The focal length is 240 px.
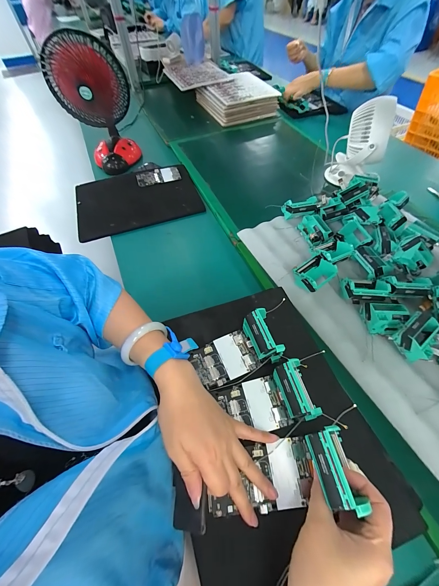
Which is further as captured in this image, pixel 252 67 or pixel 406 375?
pixel 252 67

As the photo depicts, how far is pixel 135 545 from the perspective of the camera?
0.756 feet

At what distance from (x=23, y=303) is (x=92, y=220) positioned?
0.43 meters

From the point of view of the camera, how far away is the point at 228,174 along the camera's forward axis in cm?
78.6

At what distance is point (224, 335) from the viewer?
0.39 m

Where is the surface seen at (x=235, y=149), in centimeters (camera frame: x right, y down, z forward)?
(5.3, -46.8, 78.1)

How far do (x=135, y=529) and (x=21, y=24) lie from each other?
2.26 m

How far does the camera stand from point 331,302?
0.46 m

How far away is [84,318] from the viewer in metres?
0.31

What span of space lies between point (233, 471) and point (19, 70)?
250.4 centimetres

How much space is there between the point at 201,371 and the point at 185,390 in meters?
0.08

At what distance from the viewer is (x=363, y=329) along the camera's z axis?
1.388ft

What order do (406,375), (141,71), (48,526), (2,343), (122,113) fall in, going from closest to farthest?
(48,526), (2,343), (406,375), (122,113), (141,71)

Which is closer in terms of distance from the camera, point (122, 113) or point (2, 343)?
point (2, 343)

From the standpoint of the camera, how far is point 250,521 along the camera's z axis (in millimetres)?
256

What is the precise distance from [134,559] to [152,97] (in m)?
1.26

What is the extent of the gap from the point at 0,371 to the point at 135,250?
52.4cm

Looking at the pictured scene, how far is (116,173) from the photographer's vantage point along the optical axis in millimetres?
710

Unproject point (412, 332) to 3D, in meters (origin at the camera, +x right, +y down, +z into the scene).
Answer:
(0.302, 0.062, 0.375)

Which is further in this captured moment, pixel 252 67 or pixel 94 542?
pixel 252 67

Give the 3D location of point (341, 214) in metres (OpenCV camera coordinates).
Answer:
(0.289, -0.187, 0.569)

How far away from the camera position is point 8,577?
130 millimetres

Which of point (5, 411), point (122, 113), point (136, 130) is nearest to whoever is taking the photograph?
point (5, 411)
